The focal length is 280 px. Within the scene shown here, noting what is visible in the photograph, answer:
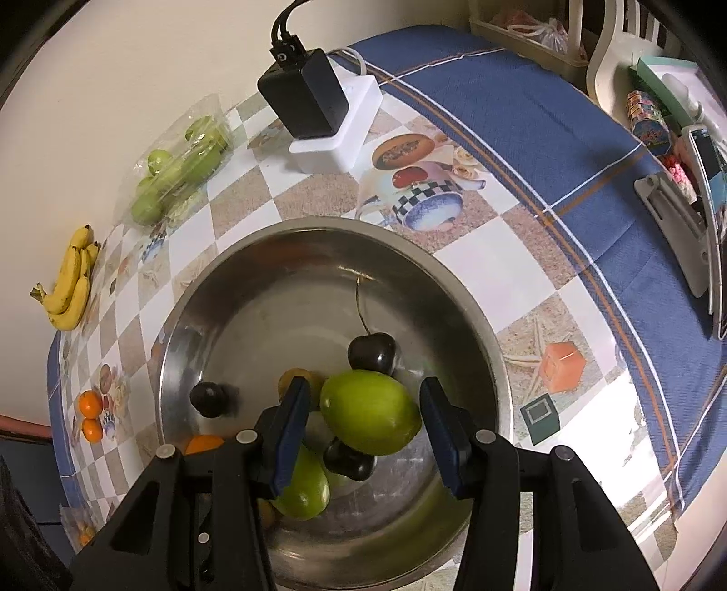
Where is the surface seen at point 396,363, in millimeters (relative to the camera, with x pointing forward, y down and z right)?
(156, 29, 19)

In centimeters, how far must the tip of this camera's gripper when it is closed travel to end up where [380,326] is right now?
4.6

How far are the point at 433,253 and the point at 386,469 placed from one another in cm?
13.4

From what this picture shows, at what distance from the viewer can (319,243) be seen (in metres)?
0.17

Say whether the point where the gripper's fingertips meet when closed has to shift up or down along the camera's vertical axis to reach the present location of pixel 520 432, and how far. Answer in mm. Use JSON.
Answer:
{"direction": "down", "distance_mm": 30}

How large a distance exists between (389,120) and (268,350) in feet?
0.72

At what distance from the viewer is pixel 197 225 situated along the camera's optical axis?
0.799ft

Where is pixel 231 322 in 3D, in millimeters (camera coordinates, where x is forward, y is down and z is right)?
(194, 8, -99)

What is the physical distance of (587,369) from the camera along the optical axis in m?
0.12

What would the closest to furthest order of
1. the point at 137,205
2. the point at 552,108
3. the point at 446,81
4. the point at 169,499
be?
1. the point at 169,499
2. the point at 552,108
3. the point at 446,81
4. the point at 137,205

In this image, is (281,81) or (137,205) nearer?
(281,81)

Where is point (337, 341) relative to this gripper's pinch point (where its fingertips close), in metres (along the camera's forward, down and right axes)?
(0.042, -0.019, -0.016)

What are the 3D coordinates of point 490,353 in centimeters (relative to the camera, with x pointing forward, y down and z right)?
(11.4, 1.8, 5.7)

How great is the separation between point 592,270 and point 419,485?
0.17m

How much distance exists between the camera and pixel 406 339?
6.17 inches

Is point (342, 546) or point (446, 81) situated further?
point (446, 81)

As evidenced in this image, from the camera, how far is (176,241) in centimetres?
24.8

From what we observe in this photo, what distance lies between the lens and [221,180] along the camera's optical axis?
0.827 ft

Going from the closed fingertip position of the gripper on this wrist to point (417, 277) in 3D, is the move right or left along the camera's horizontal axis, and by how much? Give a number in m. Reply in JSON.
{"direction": "right", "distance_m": 0.027}

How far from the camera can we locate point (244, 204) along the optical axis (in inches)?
9.01

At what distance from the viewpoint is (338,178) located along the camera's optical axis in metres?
0.21

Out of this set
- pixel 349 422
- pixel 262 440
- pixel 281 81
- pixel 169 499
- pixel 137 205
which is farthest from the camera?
pixel 137 205

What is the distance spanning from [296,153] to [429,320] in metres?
0.17

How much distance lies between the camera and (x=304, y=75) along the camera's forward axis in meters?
0.12

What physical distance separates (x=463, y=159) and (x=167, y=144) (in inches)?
15.03

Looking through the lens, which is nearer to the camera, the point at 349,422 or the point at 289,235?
the point at 349,422

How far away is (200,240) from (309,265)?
0.14 m
